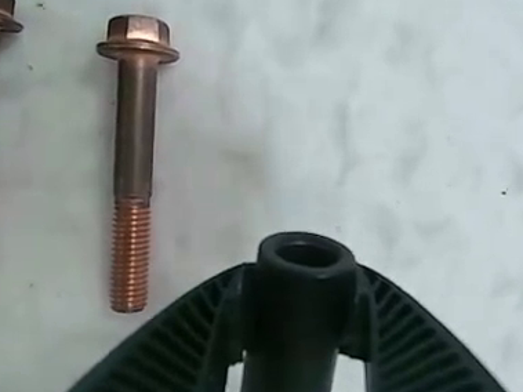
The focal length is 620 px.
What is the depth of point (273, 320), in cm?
11.8
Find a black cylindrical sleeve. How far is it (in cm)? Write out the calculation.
Location: (295, 371)
Edge pixels: (243, 321), (338, 342)
Span in pixels = √((338 - 243)² + (342 - 321)²) = 97 px
True span ≈ 1.9 cm
Distance = focal length · true span / span in pixels = 620 · 1.9 / 97 = 12.1 cm
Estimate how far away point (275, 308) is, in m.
0.12
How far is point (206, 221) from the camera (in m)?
0.16
